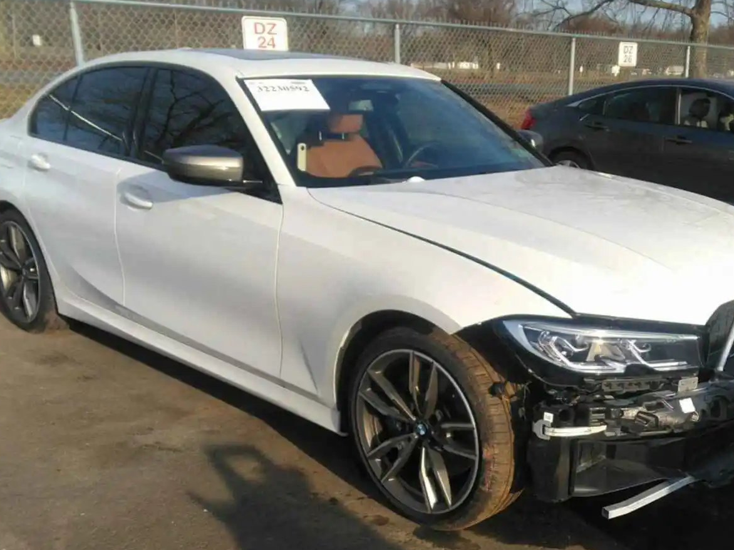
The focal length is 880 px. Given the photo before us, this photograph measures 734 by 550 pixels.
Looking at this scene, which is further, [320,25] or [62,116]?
[320,25]

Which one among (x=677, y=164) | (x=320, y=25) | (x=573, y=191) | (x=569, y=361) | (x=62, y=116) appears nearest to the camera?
(x=569, y=361)

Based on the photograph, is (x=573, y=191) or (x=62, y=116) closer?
(x=573, y=191)

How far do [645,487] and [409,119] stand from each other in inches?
79.8

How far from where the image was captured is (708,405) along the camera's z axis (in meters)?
2.75

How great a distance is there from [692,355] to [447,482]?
98 centimetres

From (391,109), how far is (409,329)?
5.08ft

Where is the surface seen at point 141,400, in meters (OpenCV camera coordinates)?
(-1.14, 0.64, 4.57)

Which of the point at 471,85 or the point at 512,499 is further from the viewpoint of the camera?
the point at 471,85

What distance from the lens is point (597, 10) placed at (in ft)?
83.9

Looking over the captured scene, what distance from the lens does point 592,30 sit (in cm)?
2569

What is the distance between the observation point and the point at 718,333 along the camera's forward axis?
2939 mm

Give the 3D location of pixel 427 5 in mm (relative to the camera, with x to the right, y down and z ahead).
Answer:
(2268, -9898, 32971)

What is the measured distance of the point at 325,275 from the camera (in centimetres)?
334

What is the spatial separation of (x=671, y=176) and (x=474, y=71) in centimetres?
450

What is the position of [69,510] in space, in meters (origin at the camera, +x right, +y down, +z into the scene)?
(-1.14, 0.91, 3.47)

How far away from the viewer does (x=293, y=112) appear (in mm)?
3954

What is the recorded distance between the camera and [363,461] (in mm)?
3428

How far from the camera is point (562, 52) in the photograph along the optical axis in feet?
42.8

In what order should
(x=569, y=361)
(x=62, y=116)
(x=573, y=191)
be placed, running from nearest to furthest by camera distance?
(x=569, y=361) < (x=573, y=191) < (x=62, y=116)

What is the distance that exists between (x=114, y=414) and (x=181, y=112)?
1.48 m

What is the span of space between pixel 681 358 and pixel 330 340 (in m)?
1.29

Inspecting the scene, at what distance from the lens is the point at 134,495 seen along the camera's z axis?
3.57 m
